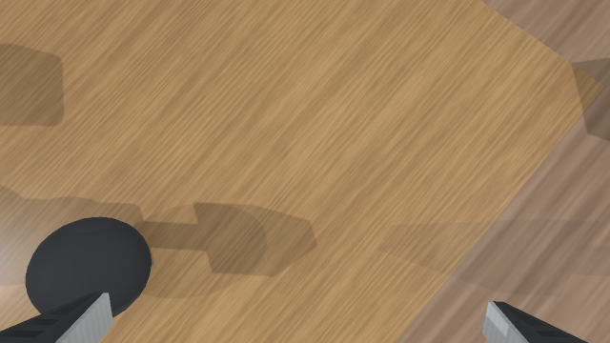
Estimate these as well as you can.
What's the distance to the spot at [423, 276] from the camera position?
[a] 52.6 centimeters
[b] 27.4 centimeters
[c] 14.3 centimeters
c
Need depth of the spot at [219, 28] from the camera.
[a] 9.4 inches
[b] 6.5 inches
b
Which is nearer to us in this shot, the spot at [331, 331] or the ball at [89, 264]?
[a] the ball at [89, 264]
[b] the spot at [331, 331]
a
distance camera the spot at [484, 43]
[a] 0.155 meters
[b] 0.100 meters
a
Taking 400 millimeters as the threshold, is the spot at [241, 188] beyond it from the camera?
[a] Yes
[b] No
b
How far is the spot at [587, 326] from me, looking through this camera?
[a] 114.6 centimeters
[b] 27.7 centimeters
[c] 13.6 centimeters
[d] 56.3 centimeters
c
